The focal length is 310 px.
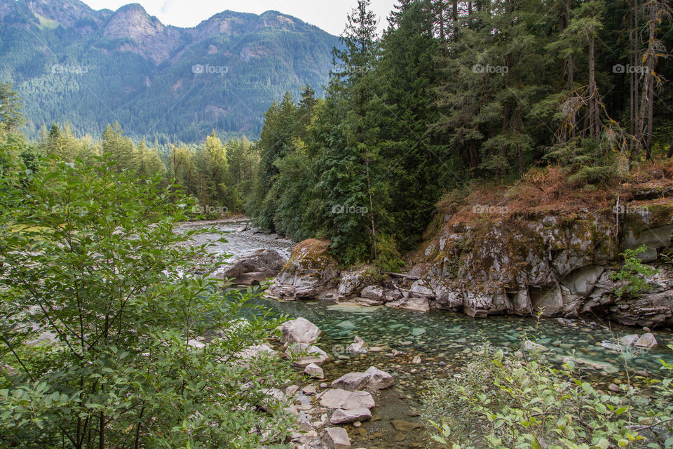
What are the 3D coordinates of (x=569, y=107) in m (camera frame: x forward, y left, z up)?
(12.27, -9.11, 4.56)

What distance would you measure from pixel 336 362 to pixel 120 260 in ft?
23.9

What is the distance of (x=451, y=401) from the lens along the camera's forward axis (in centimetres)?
452

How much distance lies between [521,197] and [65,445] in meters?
15.3

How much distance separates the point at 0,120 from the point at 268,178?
33660mm

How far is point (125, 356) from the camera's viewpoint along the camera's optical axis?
86.3 inches

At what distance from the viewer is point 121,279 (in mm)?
2396

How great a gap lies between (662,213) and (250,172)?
67.8m

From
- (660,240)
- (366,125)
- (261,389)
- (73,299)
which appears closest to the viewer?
(73,299)

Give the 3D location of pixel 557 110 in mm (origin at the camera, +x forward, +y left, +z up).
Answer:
(13633, -9599, 4944)

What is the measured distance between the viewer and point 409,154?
19250 millimetres

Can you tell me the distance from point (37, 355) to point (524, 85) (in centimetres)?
1956

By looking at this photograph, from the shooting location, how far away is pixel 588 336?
357 inches

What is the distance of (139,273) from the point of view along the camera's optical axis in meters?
2.47

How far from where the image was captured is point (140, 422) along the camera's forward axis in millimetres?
2232

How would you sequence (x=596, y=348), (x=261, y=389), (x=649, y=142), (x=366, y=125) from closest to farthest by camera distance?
(x=261, y=389) → (x=596, y=348) → (x=649, y=142) → (x=366, y=125)

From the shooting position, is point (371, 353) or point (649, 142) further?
point (649, 142)

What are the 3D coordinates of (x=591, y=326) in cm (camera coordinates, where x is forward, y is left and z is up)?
(976, -792, -317)

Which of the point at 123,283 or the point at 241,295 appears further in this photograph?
the point at 241,295

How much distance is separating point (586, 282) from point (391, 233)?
31.0 feet

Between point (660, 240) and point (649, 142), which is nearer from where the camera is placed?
point (660, 240)

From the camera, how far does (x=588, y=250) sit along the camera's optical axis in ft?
35.6

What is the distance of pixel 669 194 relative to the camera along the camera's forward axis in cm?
1042
